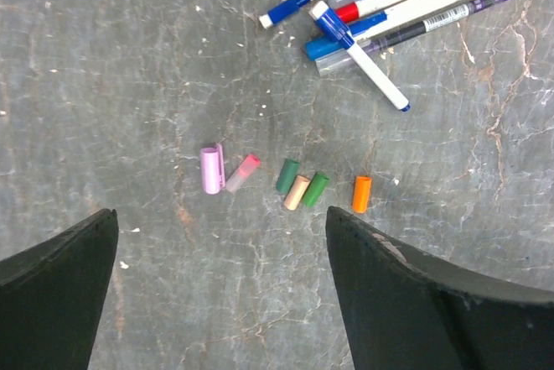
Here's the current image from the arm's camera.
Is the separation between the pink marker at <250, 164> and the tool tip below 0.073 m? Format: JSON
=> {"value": false}
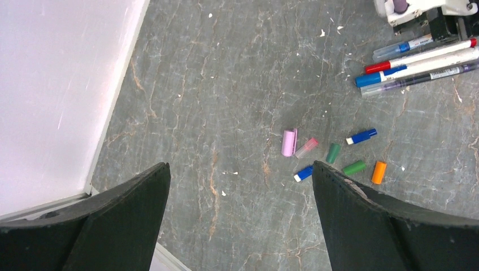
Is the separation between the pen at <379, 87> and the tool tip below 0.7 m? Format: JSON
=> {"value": true}
